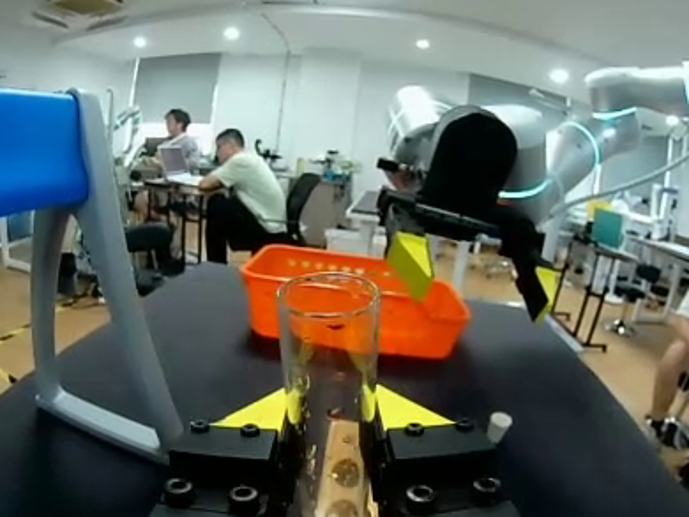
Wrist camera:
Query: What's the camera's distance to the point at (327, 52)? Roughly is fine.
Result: 468 cm, roughly.
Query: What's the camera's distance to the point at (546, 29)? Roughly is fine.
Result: 282 cm, roughly.
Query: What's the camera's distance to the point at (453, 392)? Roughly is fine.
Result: 40 cm, roughly.
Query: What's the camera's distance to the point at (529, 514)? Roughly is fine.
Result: 22 cm, roughly.
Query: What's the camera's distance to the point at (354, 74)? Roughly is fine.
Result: 476 cm, roughly.
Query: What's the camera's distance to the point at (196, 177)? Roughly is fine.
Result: 259 cm, roughly.
